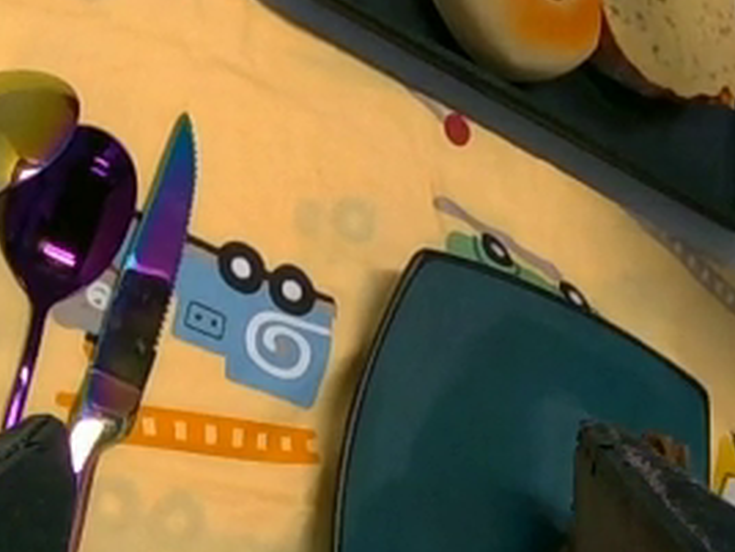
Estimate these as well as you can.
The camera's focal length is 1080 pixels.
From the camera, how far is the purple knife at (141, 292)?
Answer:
The camera is 14.0 in from the purple knife at (141, 292).
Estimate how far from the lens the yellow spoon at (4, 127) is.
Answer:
The yellow spoon at (4, 127) sits about 13.0 in away.
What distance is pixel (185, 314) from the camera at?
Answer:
Depth: 14.3 in.
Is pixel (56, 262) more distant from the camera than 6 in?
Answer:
yes
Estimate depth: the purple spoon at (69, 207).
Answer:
Roughly 12.9 in from the viewpoint.
